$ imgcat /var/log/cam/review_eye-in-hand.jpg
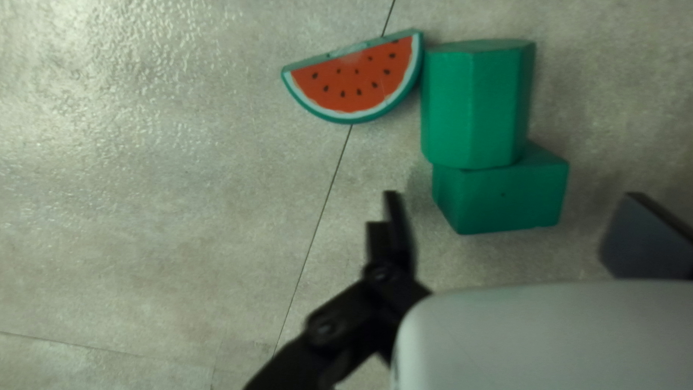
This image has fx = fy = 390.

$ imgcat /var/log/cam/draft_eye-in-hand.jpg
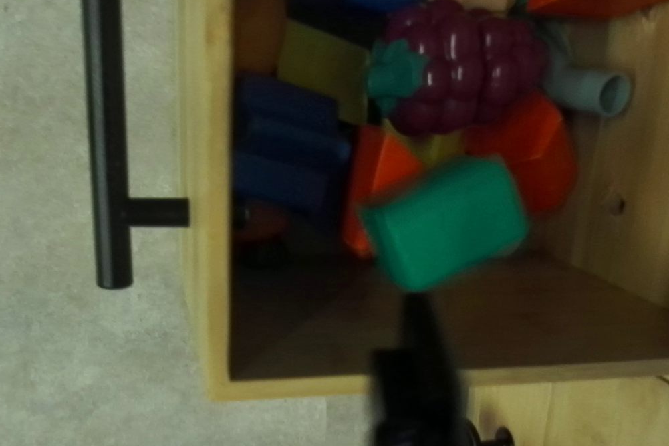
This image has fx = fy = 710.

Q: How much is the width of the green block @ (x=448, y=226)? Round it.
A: 4 cm or so.
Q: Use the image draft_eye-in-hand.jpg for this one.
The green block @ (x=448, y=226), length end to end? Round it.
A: around 5 cm
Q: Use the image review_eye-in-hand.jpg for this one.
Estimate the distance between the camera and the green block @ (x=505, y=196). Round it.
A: The depth is 14 cm.
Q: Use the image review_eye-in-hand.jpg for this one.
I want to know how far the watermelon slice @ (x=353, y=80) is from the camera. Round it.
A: 14 cm, roughly.
